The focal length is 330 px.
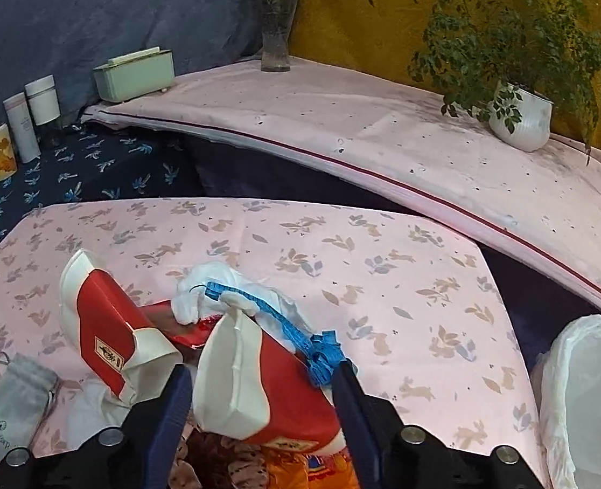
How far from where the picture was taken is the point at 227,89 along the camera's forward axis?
2.477 ft

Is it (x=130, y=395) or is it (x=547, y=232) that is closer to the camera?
(x=130, y=395)

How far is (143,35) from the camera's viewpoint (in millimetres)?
770

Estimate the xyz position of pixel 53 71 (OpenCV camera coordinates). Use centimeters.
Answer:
(-62.1, -49.2, 61.7)

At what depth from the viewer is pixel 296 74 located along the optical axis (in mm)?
940

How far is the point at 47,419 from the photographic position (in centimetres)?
17.6

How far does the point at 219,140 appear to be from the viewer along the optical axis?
54.2 centimetres

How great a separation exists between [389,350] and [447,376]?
0.054 m

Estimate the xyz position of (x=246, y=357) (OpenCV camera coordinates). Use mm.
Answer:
(-25, 52, 147)

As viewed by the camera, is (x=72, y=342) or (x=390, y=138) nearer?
(x=72, y=342)

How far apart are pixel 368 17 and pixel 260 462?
3.718 ft

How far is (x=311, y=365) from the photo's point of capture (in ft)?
0.592

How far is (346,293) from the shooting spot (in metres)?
0.299

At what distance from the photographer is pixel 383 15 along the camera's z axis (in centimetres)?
83.6

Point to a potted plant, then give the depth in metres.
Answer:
(519, 110), 0.556 metres

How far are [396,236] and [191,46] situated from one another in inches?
37.83

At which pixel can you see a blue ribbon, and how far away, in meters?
[315,348], 0.195 meters

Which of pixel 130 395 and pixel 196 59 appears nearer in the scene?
pixel 130 395

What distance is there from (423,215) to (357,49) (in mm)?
840
